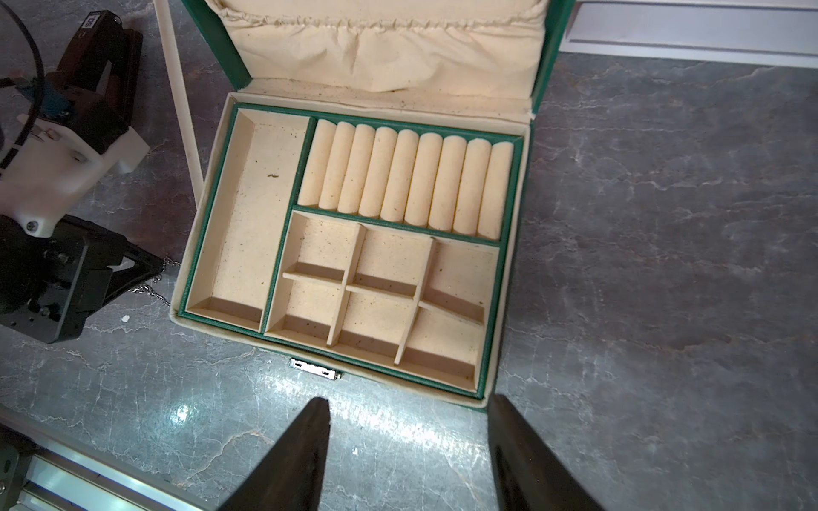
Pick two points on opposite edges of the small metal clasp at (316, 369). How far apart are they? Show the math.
Actual span ~ 3.5 cm
Opposite edges: (289, 361), (340, 377)
Span in the image = sqrt((340 - 289)**2 + (377 - 361)**2) = 53 px
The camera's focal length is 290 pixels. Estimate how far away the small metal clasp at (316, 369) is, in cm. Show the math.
Distance = focal length * actual span / span in the image = 290 * 3.5 / 53 = 19.2 cm
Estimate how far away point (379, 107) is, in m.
0.204
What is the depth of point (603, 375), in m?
0.212
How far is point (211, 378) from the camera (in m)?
0.259
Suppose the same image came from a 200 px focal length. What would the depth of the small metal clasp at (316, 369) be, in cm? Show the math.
Distance = focal length * actual span / span in the image = 200 * 3.5 / 53 = 13.2 cm
